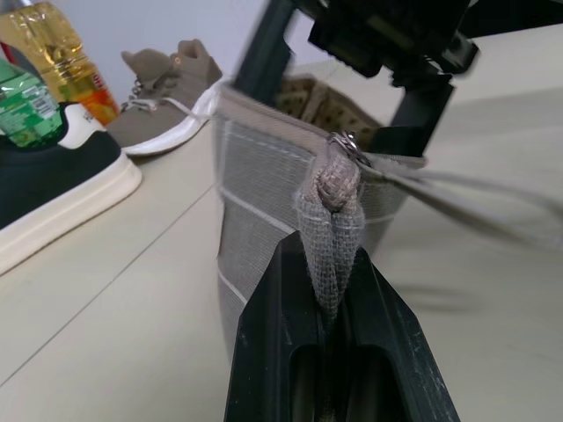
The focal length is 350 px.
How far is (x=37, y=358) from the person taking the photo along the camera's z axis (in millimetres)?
230

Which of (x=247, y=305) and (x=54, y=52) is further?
(x=54, y=52)

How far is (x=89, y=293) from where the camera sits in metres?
0.272

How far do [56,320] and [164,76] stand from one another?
36.3 cm

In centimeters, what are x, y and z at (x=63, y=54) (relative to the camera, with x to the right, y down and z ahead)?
(-31.0, -22.5, 48.9)

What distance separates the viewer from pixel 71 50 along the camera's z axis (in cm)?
49.5

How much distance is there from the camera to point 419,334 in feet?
0.200

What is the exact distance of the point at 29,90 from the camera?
339 mm

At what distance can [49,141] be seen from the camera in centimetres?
34.8

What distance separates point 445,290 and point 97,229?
33.0 centimetres

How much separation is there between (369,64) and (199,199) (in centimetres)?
24.0

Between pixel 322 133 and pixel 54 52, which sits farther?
pixel 54 52

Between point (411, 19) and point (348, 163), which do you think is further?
point (411, 19)

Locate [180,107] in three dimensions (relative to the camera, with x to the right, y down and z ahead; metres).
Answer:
(-0.140, -0.147, 0.485)

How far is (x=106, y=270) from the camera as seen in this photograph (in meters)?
0.291

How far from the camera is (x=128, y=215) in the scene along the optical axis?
0.363 m

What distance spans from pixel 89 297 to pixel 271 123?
23.7 centimetres
